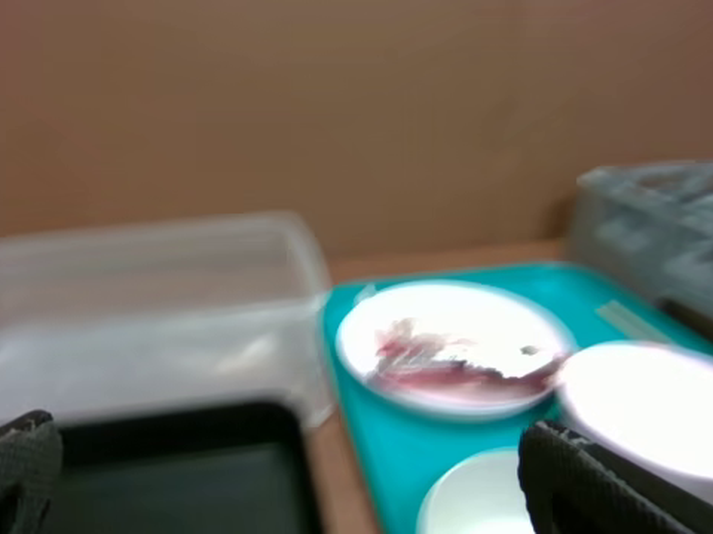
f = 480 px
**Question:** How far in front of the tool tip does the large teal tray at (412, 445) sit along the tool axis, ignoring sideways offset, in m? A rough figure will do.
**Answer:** It's 0.18 m.

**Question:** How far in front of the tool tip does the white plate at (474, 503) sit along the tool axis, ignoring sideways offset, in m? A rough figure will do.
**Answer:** It's 0.11 m.

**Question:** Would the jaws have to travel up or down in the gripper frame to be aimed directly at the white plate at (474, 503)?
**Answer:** In the gripper's frame, the vertical direction toward the white plate at (474, 503) is down.

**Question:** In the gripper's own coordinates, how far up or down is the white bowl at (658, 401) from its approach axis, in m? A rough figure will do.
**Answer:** The gripper's vertical error to the white bowl at (658, 401), expressed in its own frame, is 0.15 m down.

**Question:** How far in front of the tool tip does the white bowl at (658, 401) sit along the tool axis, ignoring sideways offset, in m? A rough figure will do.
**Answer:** It's 0.18 m.

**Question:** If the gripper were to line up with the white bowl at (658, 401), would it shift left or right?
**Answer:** Right, no doubt.

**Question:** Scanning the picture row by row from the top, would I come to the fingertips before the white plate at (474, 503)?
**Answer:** Yes.

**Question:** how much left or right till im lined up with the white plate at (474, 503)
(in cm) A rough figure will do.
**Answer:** 10 cm to the right, roughly.

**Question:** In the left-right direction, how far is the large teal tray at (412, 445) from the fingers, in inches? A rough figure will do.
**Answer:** Roughly 3 in to the right for the large teal tray at (412, 445).

